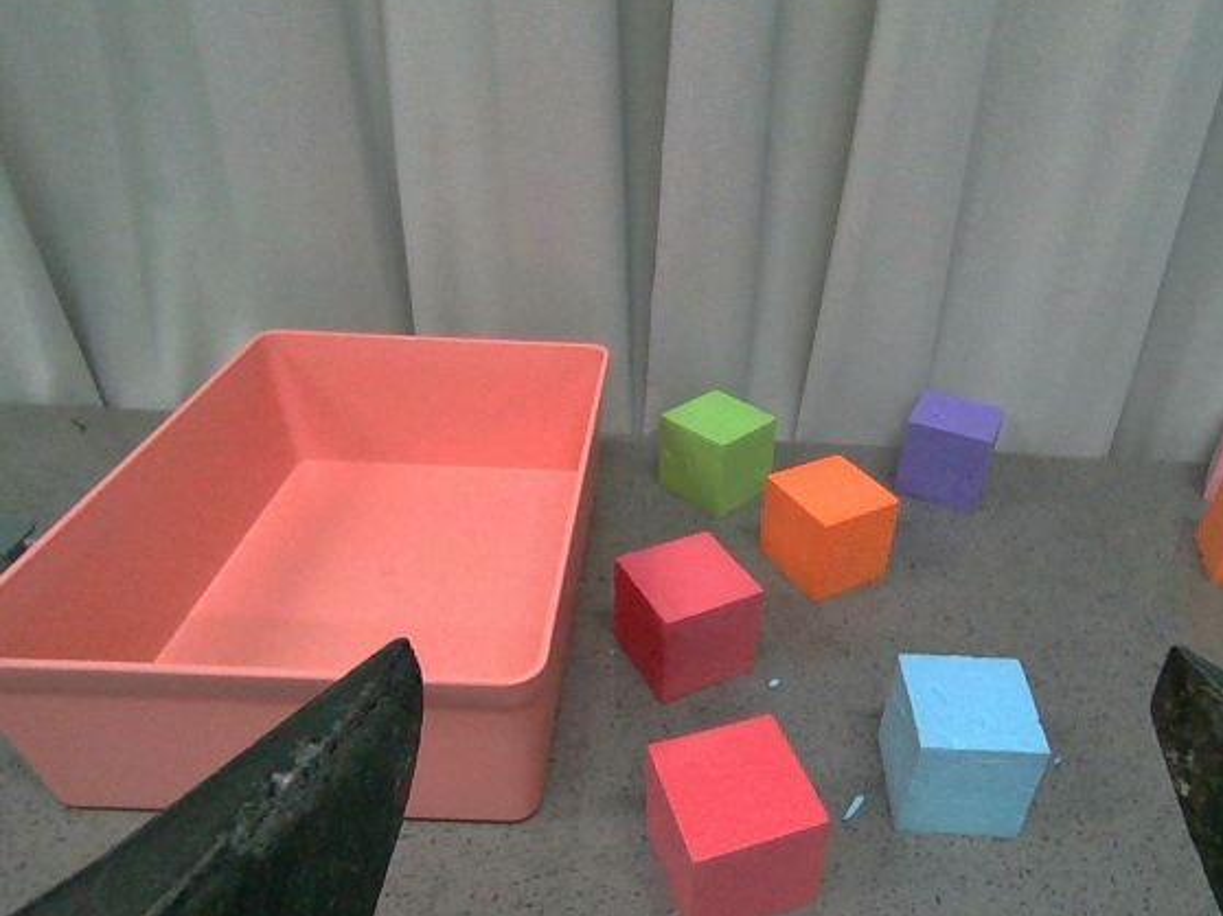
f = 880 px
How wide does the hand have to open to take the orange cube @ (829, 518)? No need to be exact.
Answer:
About 10 cm
